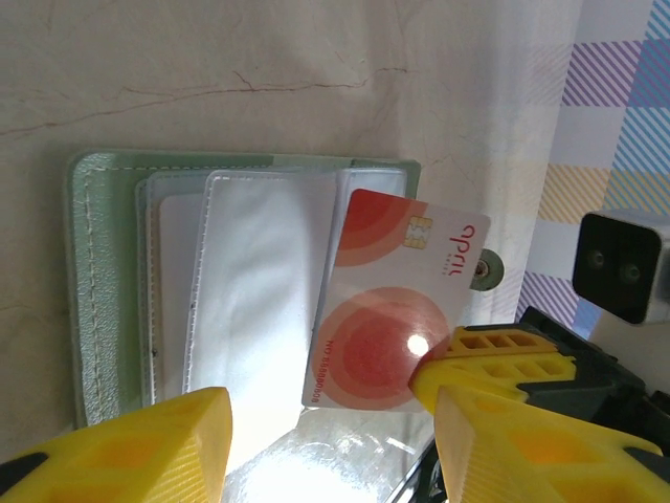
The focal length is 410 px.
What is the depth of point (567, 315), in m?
0.66
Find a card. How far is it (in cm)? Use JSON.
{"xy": [408, 252], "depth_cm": 14.6}
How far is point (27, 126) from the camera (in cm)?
7.5
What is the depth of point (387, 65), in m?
0.17
